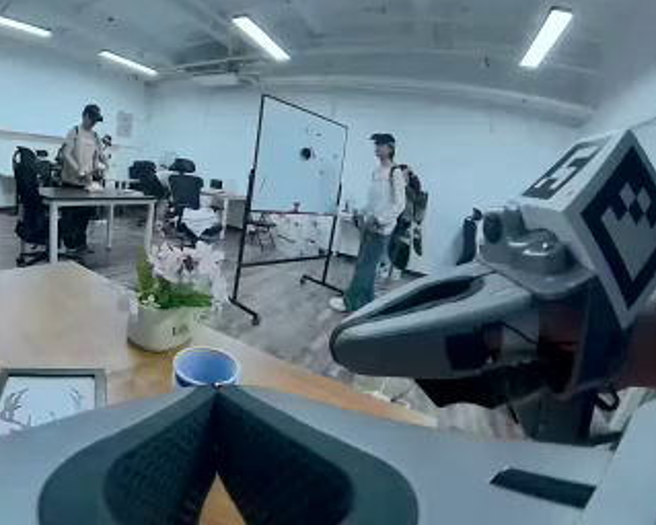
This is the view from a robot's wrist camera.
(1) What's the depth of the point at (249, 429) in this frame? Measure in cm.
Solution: Around 9.0 cm.
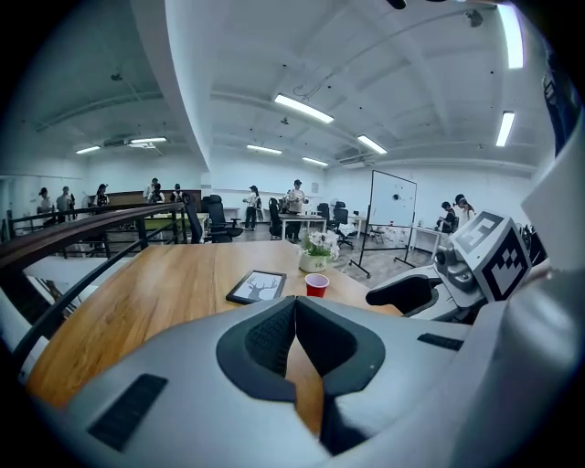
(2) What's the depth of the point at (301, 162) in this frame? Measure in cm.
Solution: Around 607.7 cm.
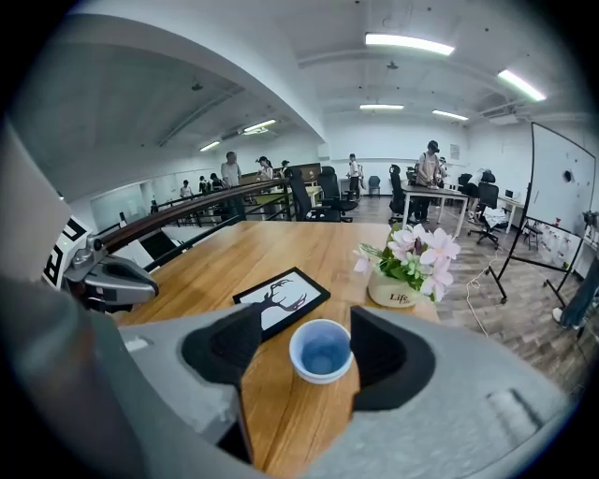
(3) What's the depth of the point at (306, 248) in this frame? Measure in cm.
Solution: Around 56.3 cm.
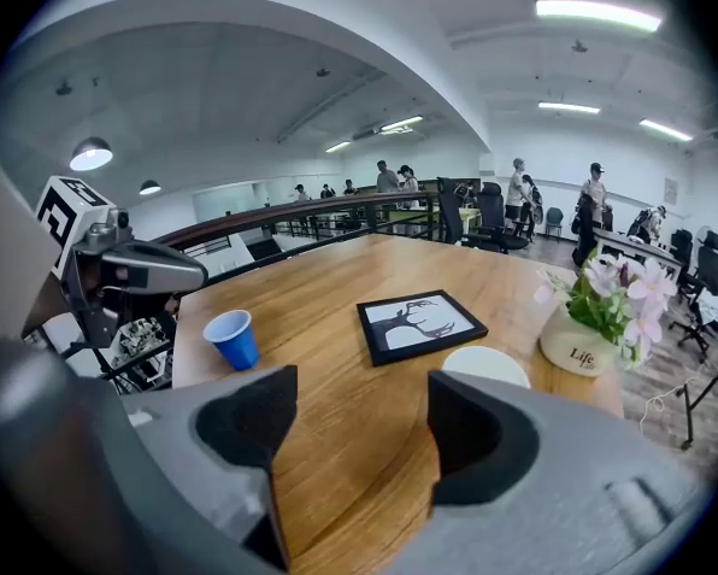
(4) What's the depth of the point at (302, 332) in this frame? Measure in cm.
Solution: Around 33.2 cm.
